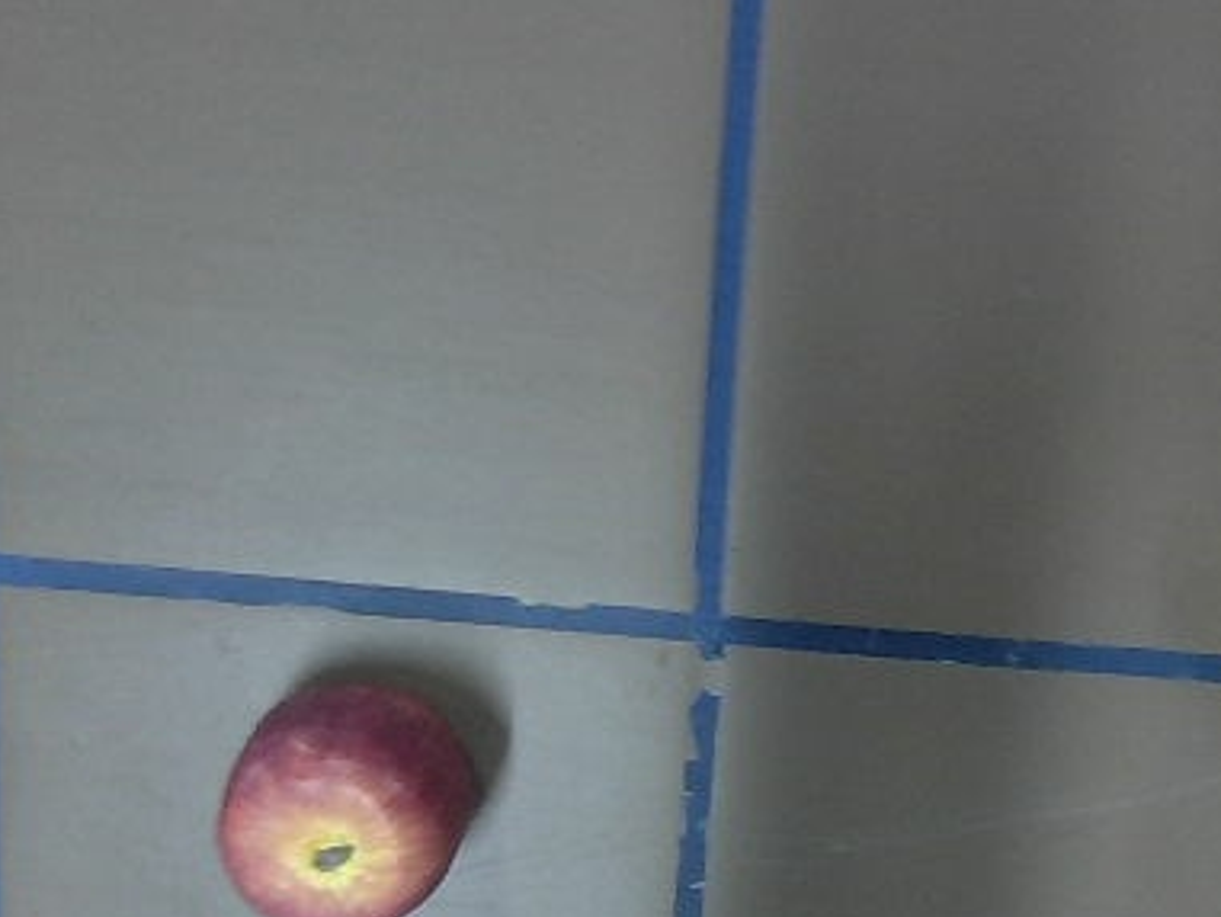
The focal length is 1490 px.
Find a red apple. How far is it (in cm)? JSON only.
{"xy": [354, 787], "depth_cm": 44.1}
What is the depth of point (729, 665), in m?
0.503
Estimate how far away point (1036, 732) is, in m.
0.512
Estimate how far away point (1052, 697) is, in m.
0.510
